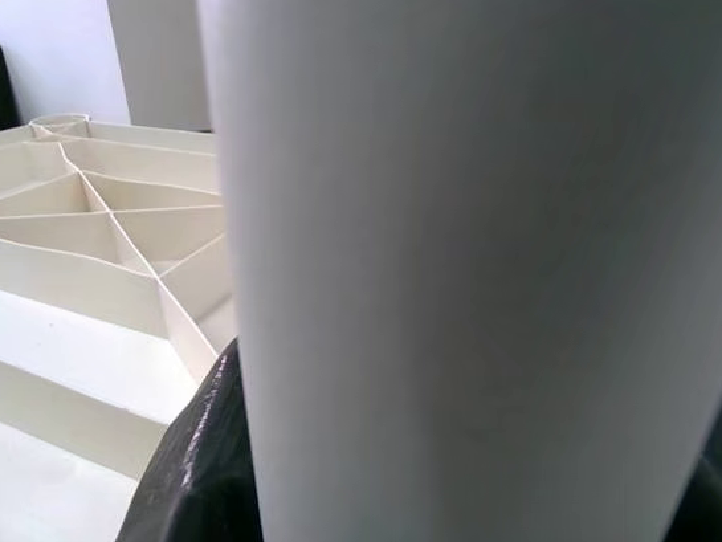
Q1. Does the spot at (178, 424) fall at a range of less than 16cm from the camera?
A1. Yes.

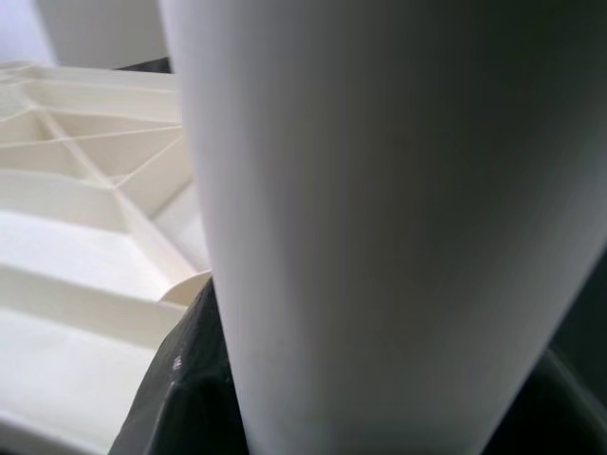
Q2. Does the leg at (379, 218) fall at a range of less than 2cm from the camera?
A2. No.

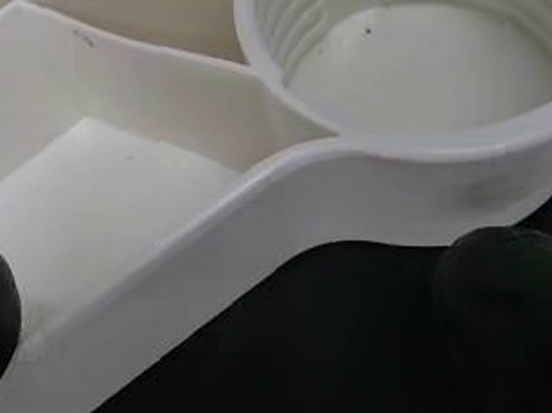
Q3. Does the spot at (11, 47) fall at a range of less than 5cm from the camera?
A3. No.

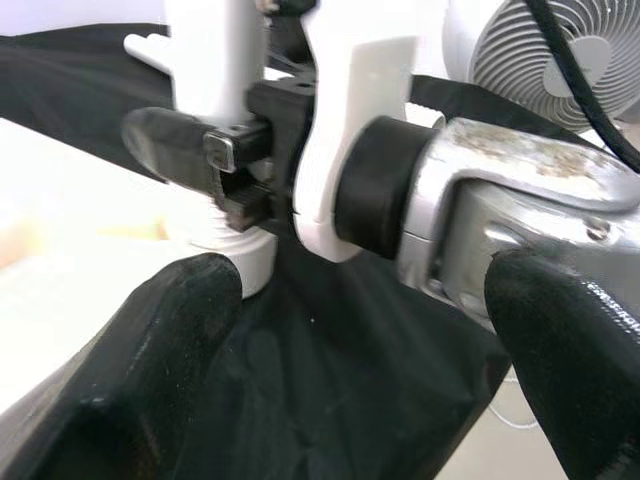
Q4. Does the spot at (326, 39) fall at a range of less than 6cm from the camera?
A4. No.

